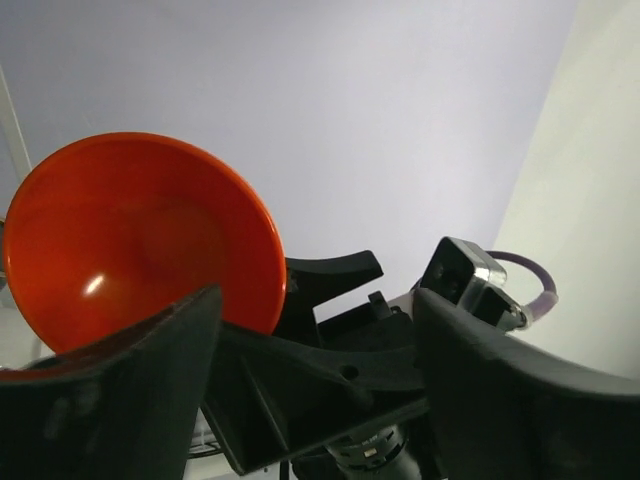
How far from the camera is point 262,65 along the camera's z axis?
1.641ft

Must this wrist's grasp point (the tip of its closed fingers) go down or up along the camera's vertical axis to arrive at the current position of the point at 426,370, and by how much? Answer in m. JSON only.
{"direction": "down", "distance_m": 0.022}

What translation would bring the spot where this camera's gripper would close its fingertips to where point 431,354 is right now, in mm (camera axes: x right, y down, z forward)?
(33, 15, -31)

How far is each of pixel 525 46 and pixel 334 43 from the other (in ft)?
1.036

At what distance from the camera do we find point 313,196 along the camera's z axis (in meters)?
0.625

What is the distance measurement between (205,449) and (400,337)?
387 millimetres

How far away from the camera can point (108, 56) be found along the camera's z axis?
1.464 ft

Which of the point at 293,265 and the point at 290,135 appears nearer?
the point at 293,265

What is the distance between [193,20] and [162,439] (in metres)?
0.487

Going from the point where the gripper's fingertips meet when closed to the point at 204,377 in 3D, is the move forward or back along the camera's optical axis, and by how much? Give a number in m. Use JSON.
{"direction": "back", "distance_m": 0.023}

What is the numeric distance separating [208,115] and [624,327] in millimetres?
1538

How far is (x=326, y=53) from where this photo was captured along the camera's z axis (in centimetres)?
51.7

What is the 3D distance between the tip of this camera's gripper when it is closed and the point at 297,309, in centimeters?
9.9

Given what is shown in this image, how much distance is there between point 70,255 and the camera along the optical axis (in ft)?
0.555

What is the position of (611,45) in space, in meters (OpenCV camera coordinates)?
(0.515, -0.347, 0.682)

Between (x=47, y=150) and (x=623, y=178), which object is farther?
(x=623, y=178)

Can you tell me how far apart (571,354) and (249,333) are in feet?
4.992

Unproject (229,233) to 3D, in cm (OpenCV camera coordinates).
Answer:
(-4.0, -0.4, 17.4)

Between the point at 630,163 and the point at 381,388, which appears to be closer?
the point at 381,388

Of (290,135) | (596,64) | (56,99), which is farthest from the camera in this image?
(596,64)

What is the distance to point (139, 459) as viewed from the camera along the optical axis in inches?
3.20

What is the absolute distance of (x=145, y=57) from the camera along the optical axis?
45.7 centimetres

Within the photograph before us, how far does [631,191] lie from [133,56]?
1.098 meters

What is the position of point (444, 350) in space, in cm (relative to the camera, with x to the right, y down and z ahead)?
(3.4, 3.0, 10.7)

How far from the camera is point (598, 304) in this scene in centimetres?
119.7

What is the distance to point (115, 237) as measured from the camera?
17.9cm

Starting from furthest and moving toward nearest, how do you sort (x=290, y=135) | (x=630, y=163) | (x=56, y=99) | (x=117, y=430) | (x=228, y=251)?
(x=630, y=163) → (x=290, y=135) → (x=56, y=99) → (x=228, y=251) → (x=117, y=430)
